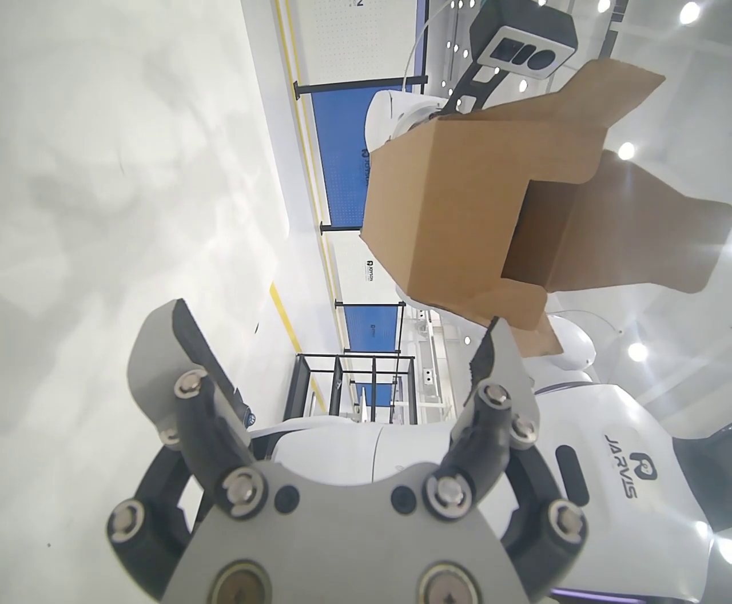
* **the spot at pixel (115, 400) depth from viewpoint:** 0.20 meters
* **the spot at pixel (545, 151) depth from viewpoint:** 0.11 meters
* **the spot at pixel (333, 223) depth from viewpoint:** 3.58 meters
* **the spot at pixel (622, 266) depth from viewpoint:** 0.12 meters
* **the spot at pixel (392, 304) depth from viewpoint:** 4.58 meters
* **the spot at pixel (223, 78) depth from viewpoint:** 0.33 meters
